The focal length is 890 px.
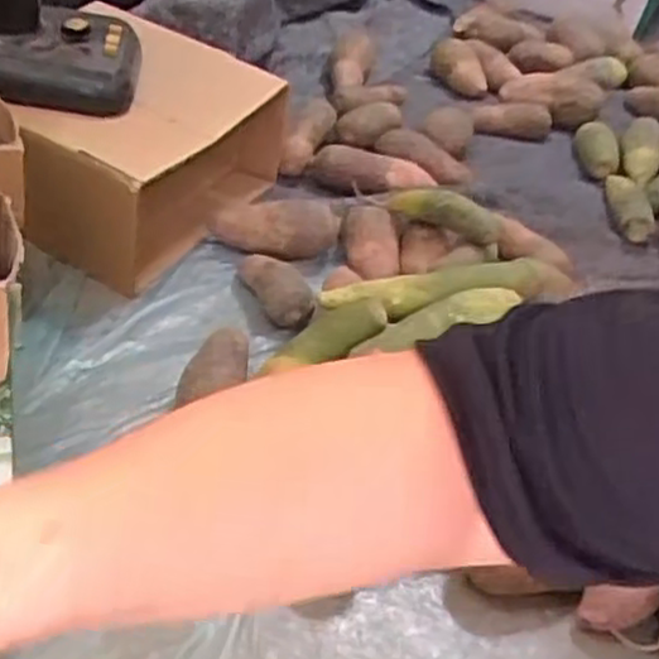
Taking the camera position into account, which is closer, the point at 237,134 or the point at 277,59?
the point at 237,134

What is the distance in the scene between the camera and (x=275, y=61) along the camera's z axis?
1706 mm

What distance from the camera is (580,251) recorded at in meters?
1.32

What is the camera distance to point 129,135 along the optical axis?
115.6 centimetres

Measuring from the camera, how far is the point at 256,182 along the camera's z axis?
1.38 meters

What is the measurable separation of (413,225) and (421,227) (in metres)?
0.01

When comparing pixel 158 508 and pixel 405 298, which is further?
pixel 405 298

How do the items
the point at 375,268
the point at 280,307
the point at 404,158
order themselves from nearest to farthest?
the point at 280,307 → the point at 375,268 → the point at 404,158

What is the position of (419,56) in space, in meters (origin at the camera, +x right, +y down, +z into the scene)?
(0.170, -0.536, 1.809)

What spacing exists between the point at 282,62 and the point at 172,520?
1.57m

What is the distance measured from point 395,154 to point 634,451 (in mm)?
1142

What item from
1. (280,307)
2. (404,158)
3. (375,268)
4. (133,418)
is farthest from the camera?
(404,158)

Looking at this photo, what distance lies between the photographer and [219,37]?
1.63 m

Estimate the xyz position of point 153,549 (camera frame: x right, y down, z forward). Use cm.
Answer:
(-4.9, 6.1, 24.3)

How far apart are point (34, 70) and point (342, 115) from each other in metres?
0.55

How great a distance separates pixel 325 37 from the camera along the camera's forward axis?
1.86m

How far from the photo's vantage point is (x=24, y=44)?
111.3 cm

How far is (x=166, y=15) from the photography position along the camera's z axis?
145.3cm

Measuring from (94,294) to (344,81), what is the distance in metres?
0.69

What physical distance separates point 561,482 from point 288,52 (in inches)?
61.52

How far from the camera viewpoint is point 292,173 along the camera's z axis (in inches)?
54.33

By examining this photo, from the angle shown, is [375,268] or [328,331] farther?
[375,268]

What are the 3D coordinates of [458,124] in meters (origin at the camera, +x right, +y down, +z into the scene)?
(0.209, -0.342, 1.547)
